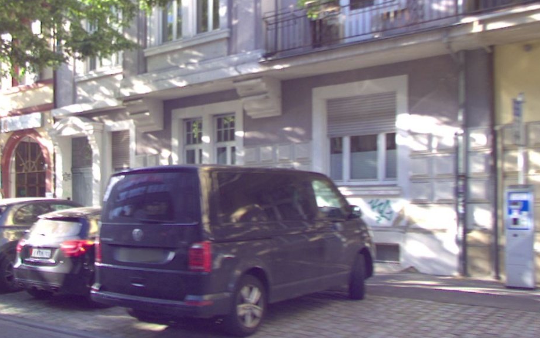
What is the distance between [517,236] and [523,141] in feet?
4.96

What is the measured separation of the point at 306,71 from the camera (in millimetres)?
12856

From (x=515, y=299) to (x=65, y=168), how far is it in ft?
43.8

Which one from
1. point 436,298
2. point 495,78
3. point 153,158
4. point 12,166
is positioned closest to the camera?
point 436,298

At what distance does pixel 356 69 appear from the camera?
12.9 meters

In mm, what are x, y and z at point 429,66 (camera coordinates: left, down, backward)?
(-3010, -1918, -12186)

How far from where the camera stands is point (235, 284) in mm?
6272

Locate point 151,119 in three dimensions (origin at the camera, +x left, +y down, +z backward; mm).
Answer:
(3156, -1286, -15443)

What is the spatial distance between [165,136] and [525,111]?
8.57 metres

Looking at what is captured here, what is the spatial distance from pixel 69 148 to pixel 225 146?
6202 mm

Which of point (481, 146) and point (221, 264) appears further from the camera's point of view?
point (481, 146)

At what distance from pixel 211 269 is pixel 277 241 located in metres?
1.24

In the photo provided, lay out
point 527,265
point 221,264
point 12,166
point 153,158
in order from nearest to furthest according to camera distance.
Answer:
point 221,264, point 527,265, point 153,158, point 12,166

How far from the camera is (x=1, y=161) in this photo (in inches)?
779

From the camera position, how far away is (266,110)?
1370 centimetres

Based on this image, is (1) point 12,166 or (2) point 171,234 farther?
(1) point 12,166

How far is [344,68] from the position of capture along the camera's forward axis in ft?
41.8

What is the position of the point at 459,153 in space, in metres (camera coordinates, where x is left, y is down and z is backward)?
(-3.44, -0.25, -11.74)

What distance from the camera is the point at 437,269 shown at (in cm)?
1176

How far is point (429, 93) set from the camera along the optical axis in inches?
478

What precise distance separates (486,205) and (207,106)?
269 inches

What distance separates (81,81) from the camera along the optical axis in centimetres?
1758

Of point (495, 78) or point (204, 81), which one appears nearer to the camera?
point (495, 78)
